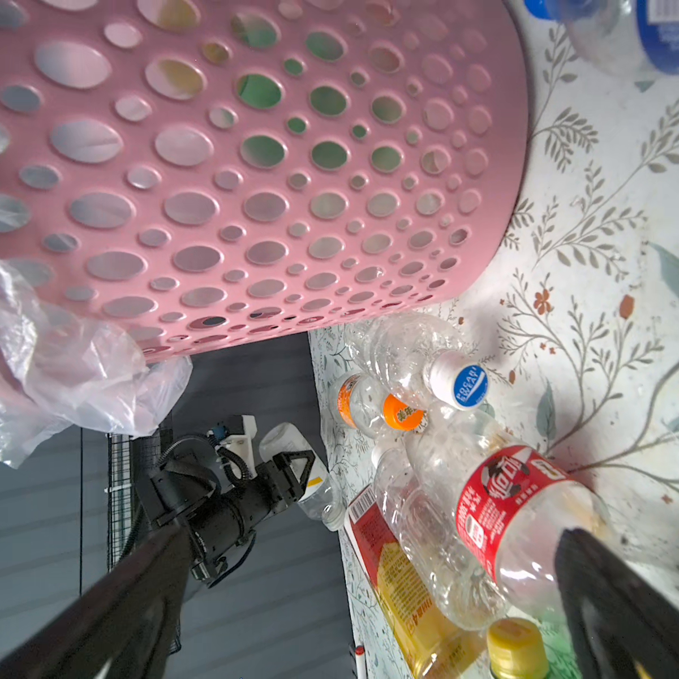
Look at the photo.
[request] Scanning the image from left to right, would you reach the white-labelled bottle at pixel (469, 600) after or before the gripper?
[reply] after
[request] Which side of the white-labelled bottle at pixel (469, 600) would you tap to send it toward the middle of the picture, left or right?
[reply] right
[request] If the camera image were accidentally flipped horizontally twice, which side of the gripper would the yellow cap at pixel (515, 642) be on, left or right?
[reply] right
